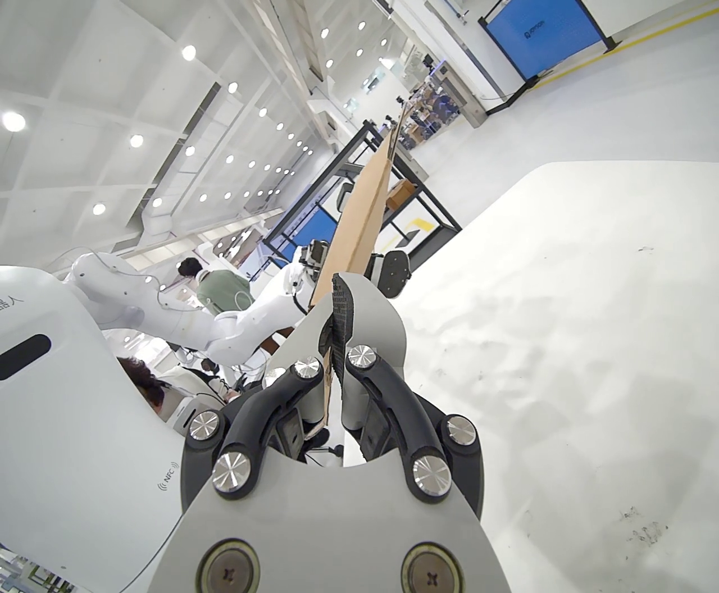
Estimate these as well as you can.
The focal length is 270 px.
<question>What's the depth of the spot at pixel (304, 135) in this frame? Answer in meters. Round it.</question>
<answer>5.69 m</answer>
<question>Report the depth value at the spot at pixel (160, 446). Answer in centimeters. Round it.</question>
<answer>35 cm</answer>
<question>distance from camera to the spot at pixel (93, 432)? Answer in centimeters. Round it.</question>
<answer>30 cm</answer>
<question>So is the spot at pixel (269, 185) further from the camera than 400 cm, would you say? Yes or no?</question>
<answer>Yes</answer>
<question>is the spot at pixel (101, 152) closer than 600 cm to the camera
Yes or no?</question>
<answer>Yes</answer>
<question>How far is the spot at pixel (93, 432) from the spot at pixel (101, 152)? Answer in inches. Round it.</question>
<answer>163 in</answer>
